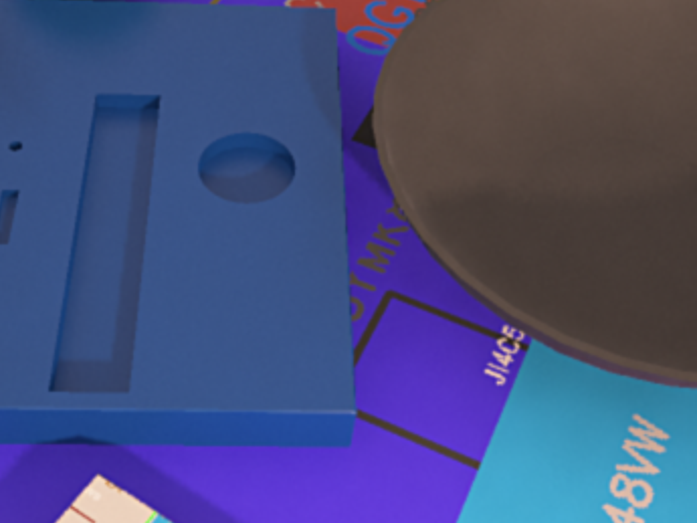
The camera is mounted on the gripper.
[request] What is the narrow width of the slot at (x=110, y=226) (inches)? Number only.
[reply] 1
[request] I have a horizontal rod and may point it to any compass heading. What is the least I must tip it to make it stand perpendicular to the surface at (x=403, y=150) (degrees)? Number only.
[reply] 37
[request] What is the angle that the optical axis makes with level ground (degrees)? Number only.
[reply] 51
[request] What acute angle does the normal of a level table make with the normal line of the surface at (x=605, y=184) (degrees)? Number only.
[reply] 0
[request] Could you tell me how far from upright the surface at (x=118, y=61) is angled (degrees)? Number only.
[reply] 90
